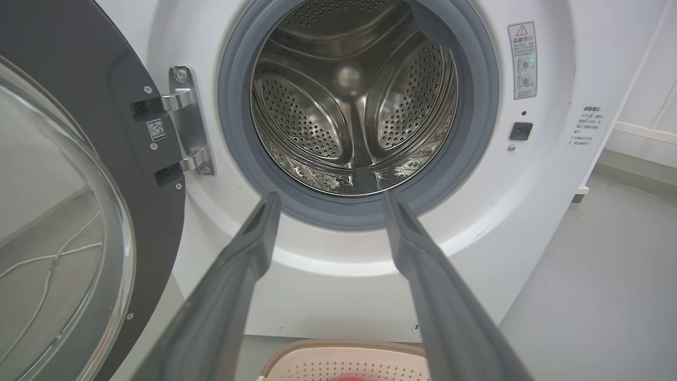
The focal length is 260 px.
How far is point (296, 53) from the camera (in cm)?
61.2
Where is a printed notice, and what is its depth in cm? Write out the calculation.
Position in the image: (520, 30)
Edges: (521, 23), (527, 97)
Size in pixels = sqrt((527 - 521)**2 + (97 - 23)**2) = 74 px
Physical size ~ 8.0 cm
Depth = focal length * physical size / size in pixels = 260 * 8.0 / 74 = 28.1 cm
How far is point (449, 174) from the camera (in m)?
0.35
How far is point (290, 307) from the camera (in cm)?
48.1
